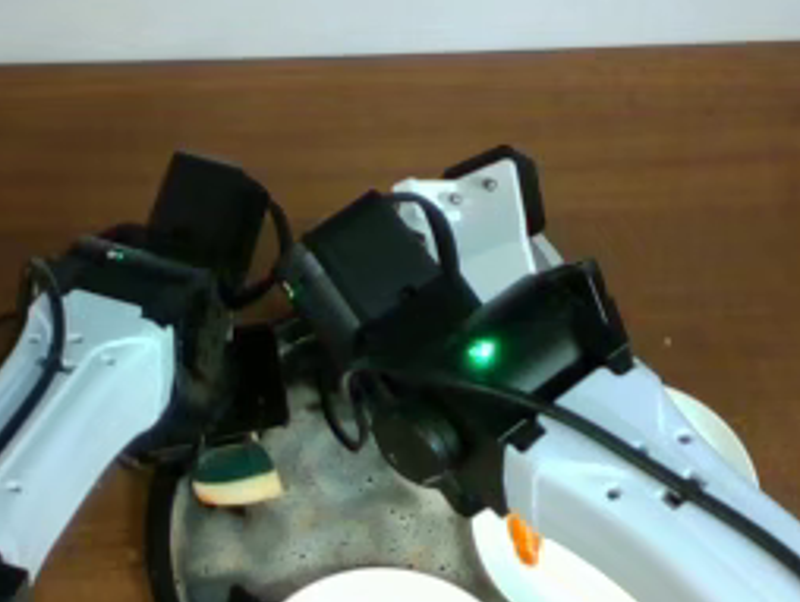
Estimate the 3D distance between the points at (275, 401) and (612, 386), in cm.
34.1
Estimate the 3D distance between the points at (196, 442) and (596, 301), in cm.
26.9
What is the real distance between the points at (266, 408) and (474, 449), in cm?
30.9
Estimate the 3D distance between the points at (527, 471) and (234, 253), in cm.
28.8
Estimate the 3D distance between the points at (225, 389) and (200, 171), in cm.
12.4
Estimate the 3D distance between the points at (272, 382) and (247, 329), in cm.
3.6
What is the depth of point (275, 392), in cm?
84.0
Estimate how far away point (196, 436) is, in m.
0.839
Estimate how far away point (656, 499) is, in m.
0.501
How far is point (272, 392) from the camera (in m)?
0.840
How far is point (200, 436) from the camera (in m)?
0.839
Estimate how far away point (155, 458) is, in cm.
85.2
